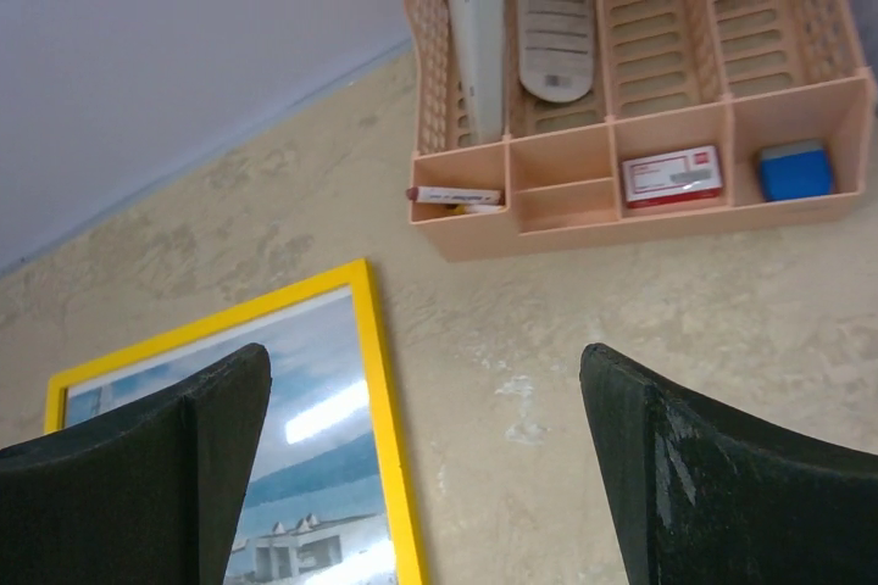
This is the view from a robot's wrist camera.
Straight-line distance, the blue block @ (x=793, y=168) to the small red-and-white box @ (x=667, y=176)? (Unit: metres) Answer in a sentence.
Taking depth into account, the blue block @ (x=793, y=168) and the small red-and-white box @ (x=667, y=176) are 0.090 m apart.

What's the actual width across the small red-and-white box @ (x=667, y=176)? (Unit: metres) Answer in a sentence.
The small red-and-white box @ (x=667, y=176) is roughly 0.041 m across.

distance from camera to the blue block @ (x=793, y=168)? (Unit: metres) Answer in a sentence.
The camera sees the blue block @ (x=793, y=168) at a depth of 0.398 m.

